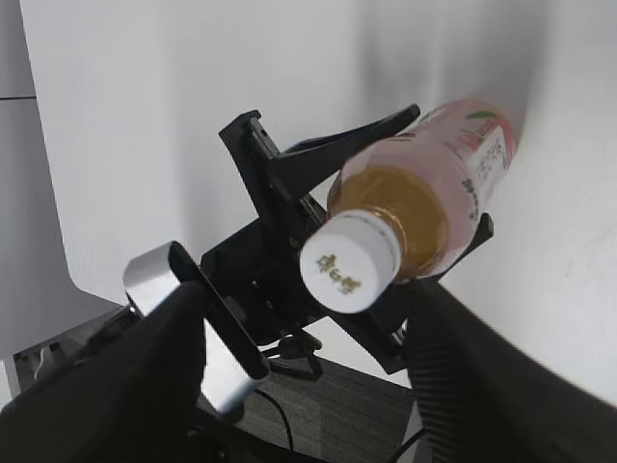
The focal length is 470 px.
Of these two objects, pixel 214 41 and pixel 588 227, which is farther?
pixel 214 41

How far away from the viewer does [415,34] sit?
0.339 m

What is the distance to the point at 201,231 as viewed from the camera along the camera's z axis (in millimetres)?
539

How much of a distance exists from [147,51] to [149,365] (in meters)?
0.479

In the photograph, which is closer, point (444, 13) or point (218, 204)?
point (444, 13)

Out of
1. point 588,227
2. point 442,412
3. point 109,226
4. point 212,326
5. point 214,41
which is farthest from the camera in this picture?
point 109,226

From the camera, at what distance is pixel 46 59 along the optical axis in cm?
60.7

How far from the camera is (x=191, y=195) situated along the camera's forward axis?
0.529 m

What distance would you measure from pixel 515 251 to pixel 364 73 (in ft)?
0.575

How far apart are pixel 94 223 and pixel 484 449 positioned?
2.223 feet

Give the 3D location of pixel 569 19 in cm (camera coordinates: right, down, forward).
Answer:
(15.6, -11.7, 28.8)

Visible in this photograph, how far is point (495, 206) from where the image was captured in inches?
13.70

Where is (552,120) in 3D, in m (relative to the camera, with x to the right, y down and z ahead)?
(0.157, -0.061, 0.310)

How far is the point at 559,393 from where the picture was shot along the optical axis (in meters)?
0.072

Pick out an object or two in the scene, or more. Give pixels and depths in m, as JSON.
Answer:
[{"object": "cap", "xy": [348, 262], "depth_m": 0.128}, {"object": "bottle", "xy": [435, 188], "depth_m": 0.156}]

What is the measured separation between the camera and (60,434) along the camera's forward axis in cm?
6.2

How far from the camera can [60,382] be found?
75mm

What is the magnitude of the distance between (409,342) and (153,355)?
0.060m
